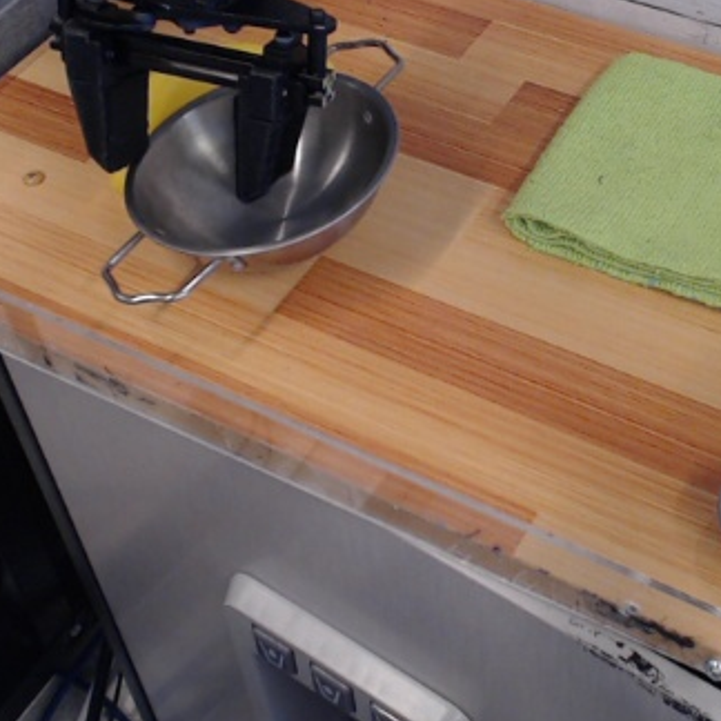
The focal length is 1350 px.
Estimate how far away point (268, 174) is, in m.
0.45
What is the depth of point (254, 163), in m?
0.45
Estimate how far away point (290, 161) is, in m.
0.47
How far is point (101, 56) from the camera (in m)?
0.45
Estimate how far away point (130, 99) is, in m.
0.48
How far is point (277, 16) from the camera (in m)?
0.43
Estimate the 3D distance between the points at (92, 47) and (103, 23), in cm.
1.2
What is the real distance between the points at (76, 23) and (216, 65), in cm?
5.0
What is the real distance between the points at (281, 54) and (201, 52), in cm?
3.0
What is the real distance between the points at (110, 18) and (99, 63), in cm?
1.8
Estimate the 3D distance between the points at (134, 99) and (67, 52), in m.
0.03
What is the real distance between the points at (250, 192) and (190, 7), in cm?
6.5
